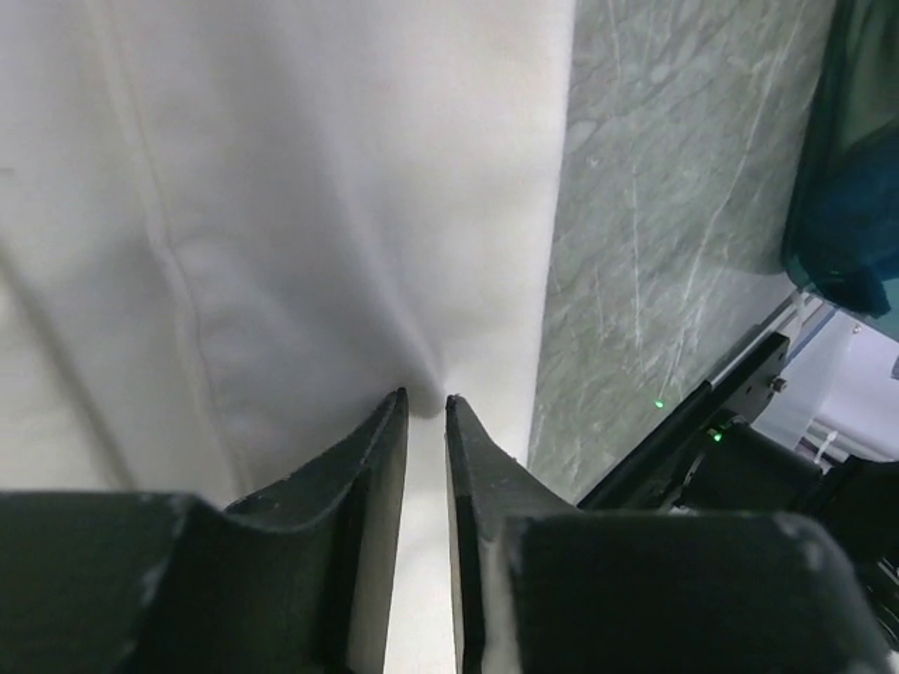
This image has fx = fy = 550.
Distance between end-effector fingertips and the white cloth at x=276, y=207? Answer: 6.5 cm, roughly.
